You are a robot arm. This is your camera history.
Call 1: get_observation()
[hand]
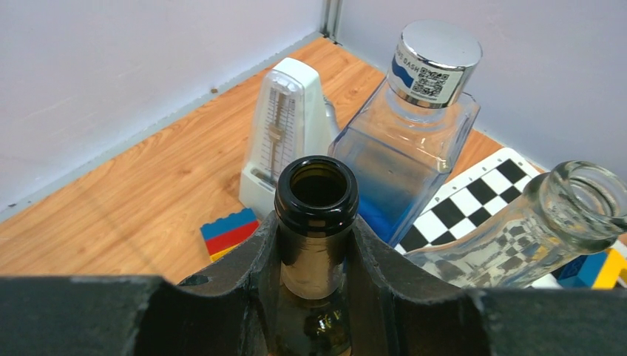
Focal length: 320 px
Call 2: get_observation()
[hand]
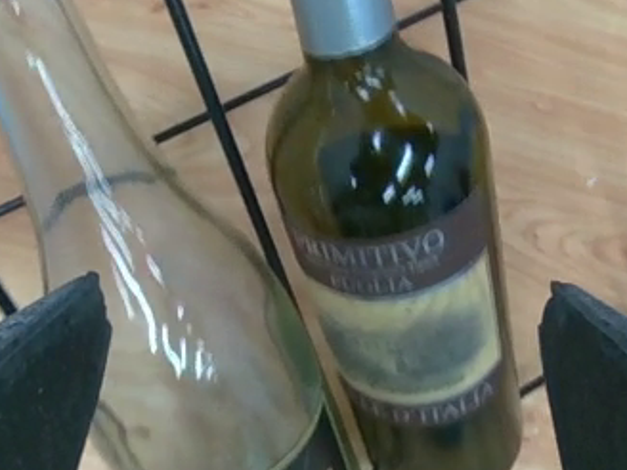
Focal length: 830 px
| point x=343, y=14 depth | 22.7 cm |
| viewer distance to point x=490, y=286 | 28.4 cm |
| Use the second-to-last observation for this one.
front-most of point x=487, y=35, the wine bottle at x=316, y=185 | the wine bottle at x=316, y=185 |
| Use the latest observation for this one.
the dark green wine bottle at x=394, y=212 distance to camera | 24.9 cm |
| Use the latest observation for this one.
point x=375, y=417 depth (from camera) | 31.9 cm |
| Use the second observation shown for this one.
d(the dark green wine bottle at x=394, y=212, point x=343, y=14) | 6.1 cm |
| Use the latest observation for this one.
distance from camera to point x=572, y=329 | 13.1 cm |
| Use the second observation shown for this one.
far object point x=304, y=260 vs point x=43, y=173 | point x=304, y=260 |
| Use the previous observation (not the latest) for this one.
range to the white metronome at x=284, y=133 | 31.0 cm |
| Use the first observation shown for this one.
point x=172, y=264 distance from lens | 37.1 cm |
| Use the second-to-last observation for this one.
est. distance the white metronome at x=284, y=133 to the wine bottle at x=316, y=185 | 20.2 cm |
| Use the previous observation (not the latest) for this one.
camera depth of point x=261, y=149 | 34.8 cm |
